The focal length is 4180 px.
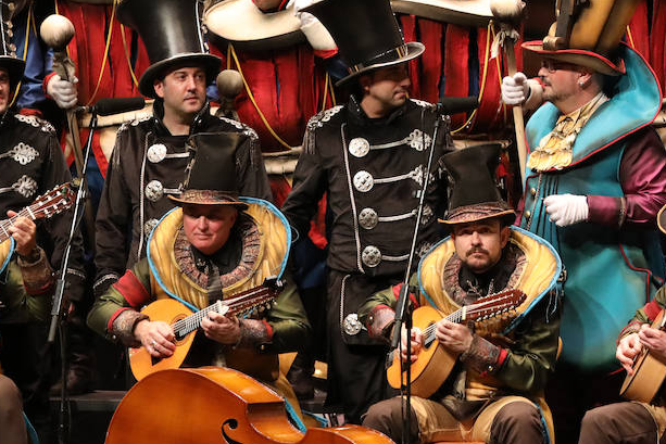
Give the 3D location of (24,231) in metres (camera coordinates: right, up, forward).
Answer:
(-1.03, -0.03, 13.95)

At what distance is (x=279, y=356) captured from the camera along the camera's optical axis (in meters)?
14.4

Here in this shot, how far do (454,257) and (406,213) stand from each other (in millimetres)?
790

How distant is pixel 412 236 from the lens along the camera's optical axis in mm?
14284

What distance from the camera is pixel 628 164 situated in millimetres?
14234

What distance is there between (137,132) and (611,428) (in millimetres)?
3038

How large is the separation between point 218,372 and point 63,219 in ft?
8.10

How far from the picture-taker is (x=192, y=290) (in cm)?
1383

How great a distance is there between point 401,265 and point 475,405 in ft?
3.31

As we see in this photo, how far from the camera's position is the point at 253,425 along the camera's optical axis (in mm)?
12331

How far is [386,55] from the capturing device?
47.2 ft

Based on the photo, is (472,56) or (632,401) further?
(472,56)

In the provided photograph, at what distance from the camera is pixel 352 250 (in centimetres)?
1433

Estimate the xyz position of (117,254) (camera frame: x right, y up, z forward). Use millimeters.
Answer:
(-759, -115, 14738)

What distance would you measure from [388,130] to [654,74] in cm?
129

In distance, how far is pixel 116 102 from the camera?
13901 mm

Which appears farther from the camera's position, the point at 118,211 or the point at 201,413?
the point at 118,211

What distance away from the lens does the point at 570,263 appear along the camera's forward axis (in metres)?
14.2

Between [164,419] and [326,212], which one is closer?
[164,419]

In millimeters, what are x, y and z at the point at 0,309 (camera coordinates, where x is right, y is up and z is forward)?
(-1150, -304, 14451)

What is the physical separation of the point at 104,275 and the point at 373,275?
38.3 inches
